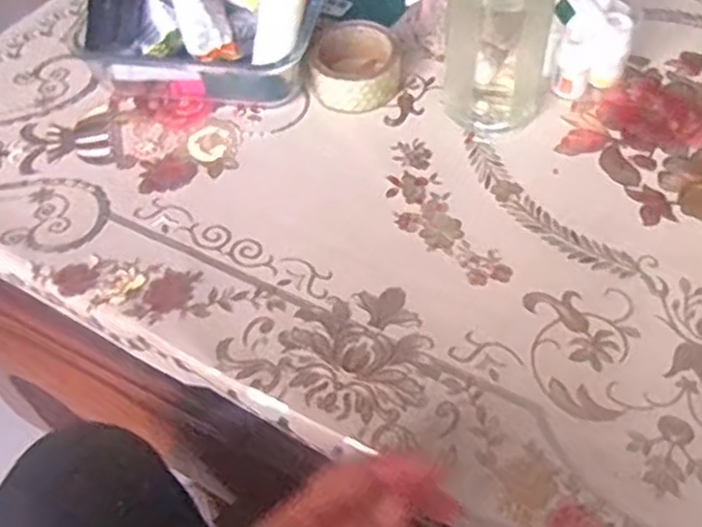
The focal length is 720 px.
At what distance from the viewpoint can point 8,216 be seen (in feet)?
1.971

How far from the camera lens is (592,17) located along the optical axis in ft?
1.930

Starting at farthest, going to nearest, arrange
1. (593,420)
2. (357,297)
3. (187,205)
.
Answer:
(187,205) → (357,297) → (593,420)

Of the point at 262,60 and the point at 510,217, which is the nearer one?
the point at 510,217

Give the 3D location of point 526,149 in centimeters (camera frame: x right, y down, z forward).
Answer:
(15.5, -10.0, 60.9)

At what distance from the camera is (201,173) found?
622 mm

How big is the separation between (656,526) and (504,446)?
0.098m

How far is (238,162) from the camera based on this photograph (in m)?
0.627

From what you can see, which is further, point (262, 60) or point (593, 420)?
point (262, 60)

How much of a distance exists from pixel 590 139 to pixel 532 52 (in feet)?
0.318

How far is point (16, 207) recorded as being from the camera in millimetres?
610

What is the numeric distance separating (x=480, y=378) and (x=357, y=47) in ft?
1.152

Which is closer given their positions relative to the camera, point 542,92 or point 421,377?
point 421,377

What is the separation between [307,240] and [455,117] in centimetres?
18.2

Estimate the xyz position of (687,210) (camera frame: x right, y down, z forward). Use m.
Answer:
(0.275, -0.043, 0.561)

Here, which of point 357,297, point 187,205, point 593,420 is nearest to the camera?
point 593,420

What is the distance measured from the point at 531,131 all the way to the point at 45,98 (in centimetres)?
45.7

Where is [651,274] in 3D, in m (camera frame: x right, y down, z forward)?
(0.228, 0.008, 0.527)

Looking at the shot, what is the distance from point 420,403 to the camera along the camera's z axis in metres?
0.482

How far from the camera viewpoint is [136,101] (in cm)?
67.6

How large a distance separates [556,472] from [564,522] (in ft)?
0.094

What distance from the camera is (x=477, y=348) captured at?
19.90 inches

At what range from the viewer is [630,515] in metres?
0.433
